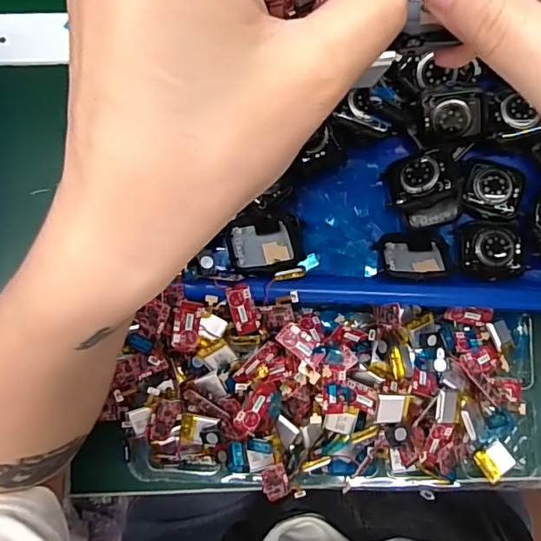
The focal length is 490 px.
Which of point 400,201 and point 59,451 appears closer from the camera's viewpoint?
point 59,451

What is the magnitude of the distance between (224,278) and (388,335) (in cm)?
10.9

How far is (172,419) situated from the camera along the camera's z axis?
29.5cm

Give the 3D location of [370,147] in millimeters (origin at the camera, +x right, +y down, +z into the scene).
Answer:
(67, -83, 331)

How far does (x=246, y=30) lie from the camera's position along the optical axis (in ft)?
0.370

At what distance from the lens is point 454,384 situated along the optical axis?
289mm

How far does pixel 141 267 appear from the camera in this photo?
5.32 inches

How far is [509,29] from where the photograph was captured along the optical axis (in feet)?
0.434

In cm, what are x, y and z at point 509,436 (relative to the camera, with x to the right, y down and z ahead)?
(15.4, 10.7, 30.8)

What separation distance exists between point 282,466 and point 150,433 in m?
0.081

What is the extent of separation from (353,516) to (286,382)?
0.176 m

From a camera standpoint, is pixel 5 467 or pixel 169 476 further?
pixel 169 476

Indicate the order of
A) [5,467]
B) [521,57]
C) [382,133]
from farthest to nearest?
1. [382,133]
2. [5,467]
3. [521,57]

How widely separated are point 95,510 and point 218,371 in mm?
674

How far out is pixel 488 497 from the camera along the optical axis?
1.347 ft

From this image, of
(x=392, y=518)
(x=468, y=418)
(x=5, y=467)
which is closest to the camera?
(x=5, y=467)

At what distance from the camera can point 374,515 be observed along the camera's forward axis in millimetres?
394

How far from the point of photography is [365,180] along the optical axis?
32.9 centimetres

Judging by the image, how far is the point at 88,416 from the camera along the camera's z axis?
0.246 metres

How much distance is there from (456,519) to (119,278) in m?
0.385

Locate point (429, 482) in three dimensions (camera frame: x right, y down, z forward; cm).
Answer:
(9.8, 13.1, 29.7)

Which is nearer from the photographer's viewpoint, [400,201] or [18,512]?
[18,512]
